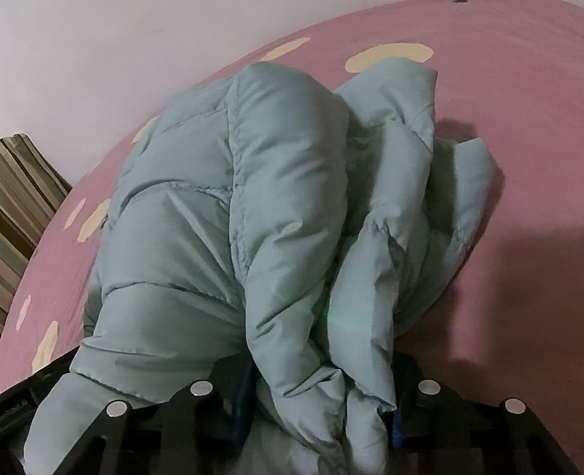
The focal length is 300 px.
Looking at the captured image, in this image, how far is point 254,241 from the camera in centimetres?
9.1

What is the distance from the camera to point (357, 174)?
10.6cm

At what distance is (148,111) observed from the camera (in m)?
0.797

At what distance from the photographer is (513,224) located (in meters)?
0.109

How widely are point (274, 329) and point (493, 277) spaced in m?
0.091

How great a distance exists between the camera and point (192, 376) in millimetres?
91

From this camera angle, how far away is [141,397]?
0.260 feet

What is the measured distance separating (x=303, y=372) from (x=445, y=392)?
0.041 metres

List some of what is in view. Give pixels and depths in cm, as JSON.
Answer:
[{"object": "jacket", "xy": [226, 206], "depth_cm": 11.1}, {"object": "pink sheet", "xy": [552, 153], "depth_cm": 11.7}]

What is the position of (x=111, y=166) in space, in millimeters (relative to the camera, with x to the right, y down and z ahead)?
(-473, -192, 651)

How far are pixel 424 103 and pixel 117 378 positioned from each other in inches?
6.41

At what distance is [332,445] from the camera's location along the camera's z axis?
0.066 metres

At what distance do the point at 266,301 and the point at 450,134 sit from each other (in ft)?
0.529

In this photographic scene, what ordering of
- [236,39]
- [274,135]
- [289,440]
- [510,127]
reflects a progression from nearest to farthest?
1. [289,440]
2. [274,135]
3. [510,127]
4. [236,39]

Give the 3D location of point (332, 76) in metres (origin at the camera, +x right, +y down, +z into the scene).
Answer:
(0.044, -0.192, 0.311)

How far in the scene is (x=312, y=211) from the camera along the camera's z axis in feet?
0.284

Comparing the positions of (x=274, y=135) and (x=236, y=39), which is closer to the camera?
(x=274, y=135)
